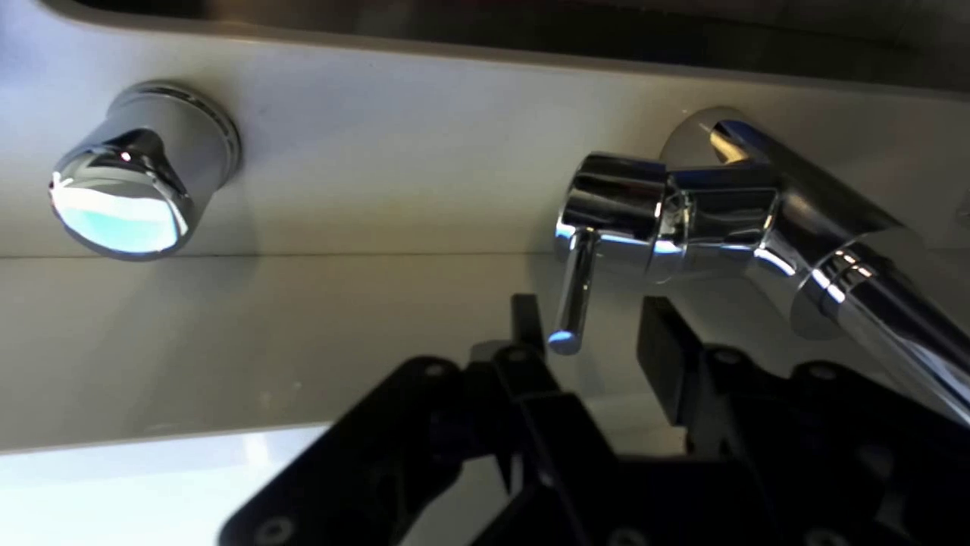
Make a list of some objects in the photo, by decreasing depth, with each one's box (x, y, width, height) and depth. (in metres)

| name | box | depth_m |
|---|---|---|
| chrome faucet | [549, 108, 421, 315] | 0.213 |
| chrome knob | [548, 153, 119, 202] | 0.206 |
| chrome knob | [48, 82, 192, 179] | 0.172 |

